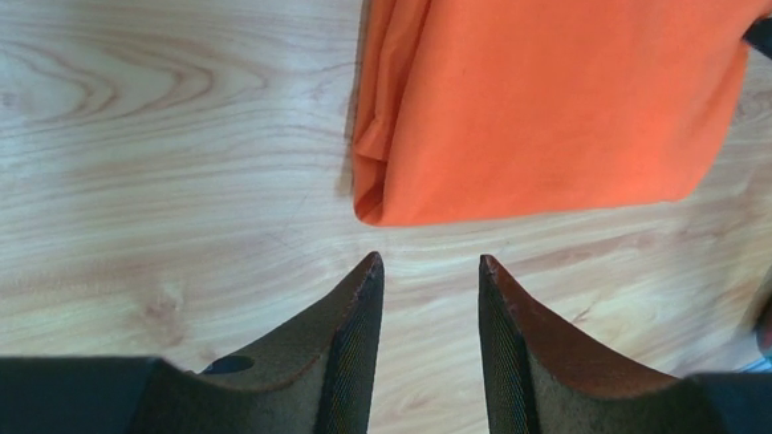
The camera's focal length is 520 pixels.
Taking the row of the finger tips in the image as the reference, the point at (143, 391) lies below it.
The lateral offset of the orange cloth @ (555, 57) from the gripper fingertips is 51 millimeters right.
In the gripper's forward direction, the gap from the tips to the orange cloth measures 103 millimeters.
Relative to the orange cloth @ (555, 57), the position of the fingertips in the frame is lower.
